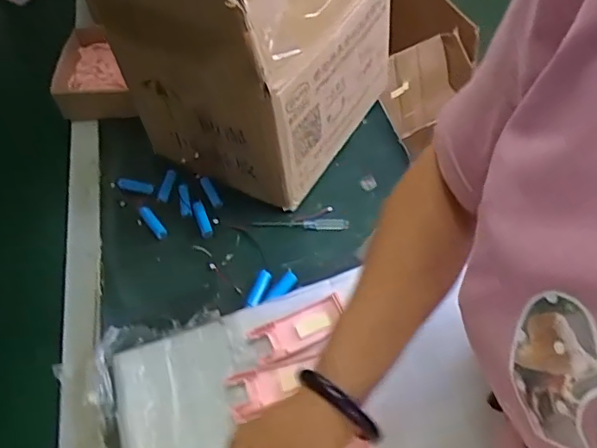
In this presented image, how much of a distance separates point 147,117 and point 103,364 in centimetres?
30.9

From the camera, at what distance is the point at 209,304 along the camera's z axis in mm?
583

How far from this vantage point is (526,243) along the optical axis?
0.247m

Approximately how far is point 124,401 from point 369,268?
0.293 m

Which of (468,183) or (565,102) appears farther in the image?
(468,183)

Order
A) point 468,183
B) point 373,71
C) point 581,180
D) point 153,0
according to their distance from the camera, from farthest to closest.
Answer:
point 373,71 > point 153,0 > point 468,183 > point 581,180

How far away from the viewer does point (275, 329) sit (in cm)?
54.8

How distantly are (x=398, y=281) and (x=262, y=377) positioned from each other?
0.204 m

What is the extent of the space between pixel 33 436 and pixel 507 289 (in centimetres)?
101.6

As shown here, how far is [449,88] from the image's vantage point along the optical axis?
4.200 feet

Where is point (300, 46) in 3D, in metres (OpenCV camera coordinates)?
(0.002, -0.170, 0.515)

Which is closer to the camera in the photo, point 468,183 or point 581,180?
point 581,180

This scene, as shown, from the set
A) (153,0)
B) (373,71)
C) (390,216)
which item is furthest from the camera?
(373,71)

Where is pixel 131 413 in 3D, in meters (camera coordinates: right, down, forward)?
(-0.159, 0.180, 0.510)

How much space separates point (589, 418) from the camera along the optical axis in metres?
0.223

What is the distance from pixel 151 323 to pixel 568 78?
1.576 ft

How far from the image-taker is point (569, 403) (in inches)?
9.13

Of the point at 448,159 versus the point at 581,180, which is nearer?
the point at 581,180

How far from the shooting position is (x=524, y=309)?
0.835 feet

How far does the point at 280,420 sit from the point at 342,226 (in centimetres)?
32.4

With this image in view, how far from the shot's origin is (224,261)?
630mm

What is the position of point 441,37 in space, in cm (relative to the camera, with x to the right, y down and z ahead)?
(31.5, -41.1, 118.0)

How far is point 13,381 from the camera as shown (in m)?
0.982
